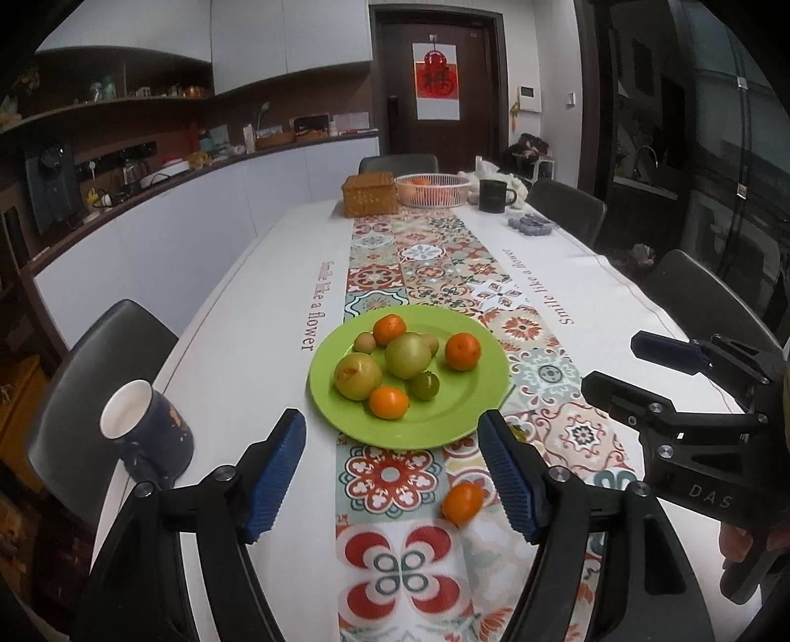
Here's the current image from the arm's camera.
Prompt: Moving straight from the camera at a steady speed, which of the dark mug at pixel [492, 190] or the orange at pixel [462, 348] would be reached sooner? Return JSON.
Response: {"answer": "the orange"}

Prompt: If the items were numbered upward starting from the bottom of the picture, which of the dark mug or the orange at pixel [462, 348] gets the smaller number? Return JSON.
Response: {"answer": "the orange"}

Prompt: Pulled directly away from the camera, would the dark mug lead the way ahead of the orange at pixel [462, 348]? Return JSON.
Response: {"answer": "yes"}

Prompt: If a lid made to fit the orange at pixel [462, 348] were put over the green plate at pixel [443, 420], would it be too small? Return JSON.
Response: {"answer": "yes"}

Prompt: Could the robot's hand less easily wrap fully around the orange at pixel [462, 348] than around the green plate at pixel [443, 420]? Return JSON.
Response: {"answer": "no"}

